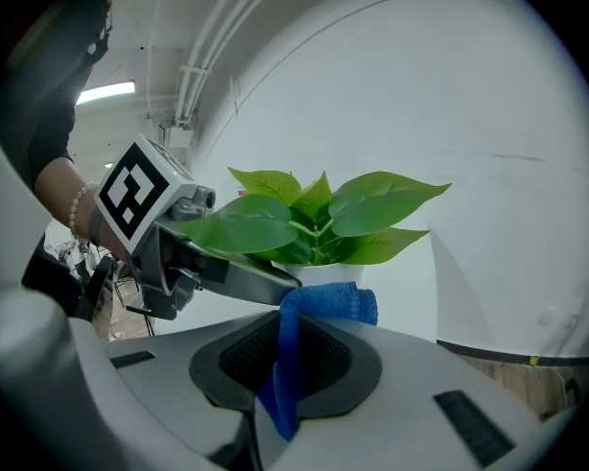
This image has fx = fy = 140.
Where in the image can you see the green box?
No green box in view
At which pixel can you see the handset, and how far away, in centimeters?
No handset in this image
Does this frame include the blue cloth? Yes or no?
Yes
